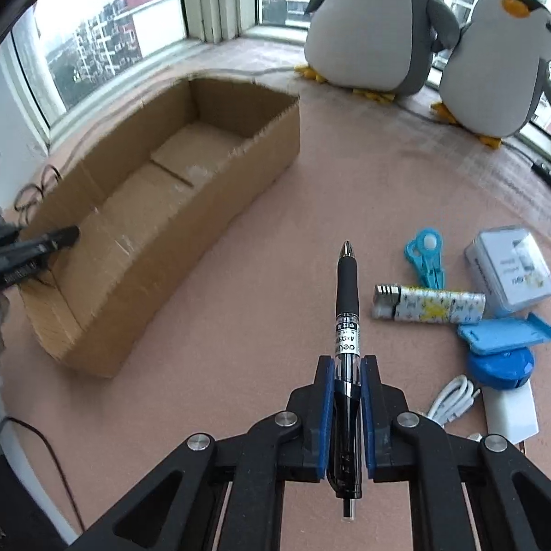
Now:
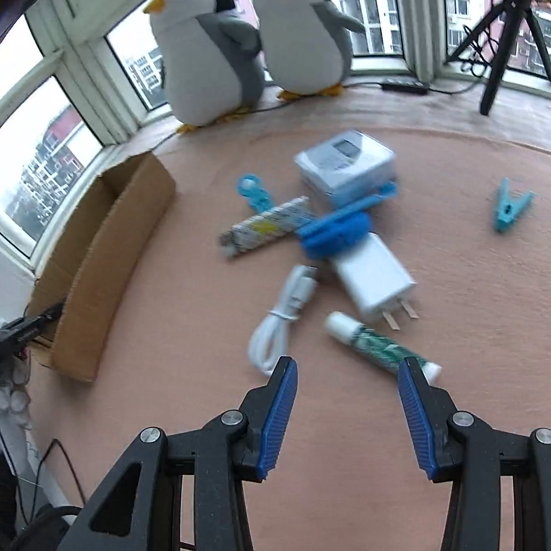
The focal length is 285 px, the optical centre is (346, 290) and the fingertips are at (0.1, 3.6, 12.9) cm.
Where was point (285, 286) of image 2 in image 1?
[449, 397]
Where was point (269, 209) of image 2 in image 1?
[445, 290]
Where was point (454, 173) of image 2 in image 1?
out of view
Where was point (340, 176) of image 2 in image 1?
[517, 292]
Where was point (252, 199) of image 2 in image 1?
[424, 262]
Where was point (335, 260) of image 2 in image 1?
[501, 392]
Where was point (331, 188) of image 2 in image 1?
[507, 303]
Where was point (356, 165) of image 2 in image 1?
[528, 284]
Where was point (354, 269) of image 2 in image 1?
[512, 408]
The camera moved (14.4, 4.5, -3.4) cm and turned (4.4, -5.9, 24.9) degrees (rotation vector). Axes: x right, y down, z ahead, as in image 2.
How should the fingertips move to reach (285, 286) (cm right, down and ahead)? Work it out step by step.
In image 1: (449, 397)
Lens distortion: large, but it has little effect on this depth
With the camera's turn undone = (449, 397) rotated by (-4.4, 5.9, -24.9) degrees = (530, 363)
Shift in x = 530 - 285 = 245 px
Pixels from centre = 530 - 346 = 184 px
Depth = (focal length · move right - pixels from centre · move ahead) / shift = (285 · 14.4 - 184 · (-3.4)) / 245 = (4104 - (-625.6)) / 245 = 4729.6 / 245 = 19.3 cm
Right of the camera = (x - centre x) · depth / focal length = (285 - 346) · 19.3 / 285 = -4.1 cm
Down from the camera = (y - centre y) · depth / focal length = (286 - 290) · 19.3 / 285 = -0.3 cm
Offset = (right, down, depth) - fingertips = (-4.1, -0.3, 19.3) - (0.1, 3.6, 12.9) = (-4.2, -3.9, 6.4) cm
Would the fingertips close on that exact spot? no
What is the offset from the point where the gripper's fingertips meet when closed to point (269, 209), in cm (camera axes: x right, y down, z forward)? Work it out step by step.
In image 1: (445, 290)
Lens distortion: small
With the camera's turn undone = (445, 290) rotated by (-4.4, 5.9, -24.9) degrees = (473, 262)
Shift in x = 473 - 269 = 204 px
Pixels from centre = 473 - 346 = 127 px
Depth = (focal length · move right - pixels from centre · move ahead) / shift = (285 · 14.4 - 127 · (-3.4)) / 204 = (4104 - (-431.8)) / 204 = 4535.8 / 204 = 22.2 cm
Right of the camera ≈ -6.3 cm
Down from the camera ≈ -6.7 cm
Offset = (right, down, depth) - fingertips = (-6.3, -6.7, 22.2) - (0.1, 3.6, 12.9) = (-6.4, -10.3, 9.3) cm
Would the fingertips close on that exact spot? no
